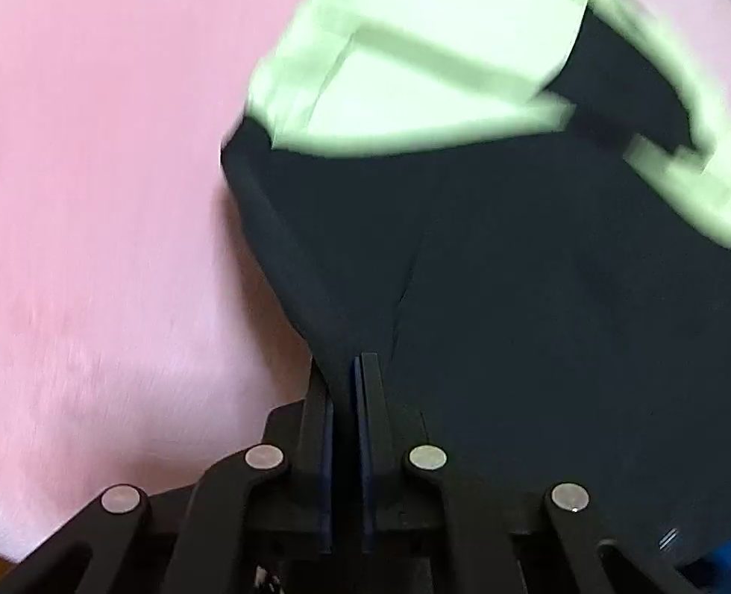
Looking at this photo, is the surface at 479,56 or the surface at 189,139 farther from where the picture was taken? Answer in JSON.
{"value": "surface at 479,56"}
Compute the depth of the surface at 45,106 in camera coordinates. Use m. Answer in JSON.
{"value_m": 0.218}
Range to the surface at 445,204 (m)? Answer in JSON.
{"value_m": 0.268}
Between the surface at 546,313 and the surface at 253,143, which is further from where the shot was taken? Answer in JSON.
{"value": "surface at 546,313"}
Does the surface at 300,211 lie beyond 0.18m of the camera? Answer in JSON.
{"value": true}
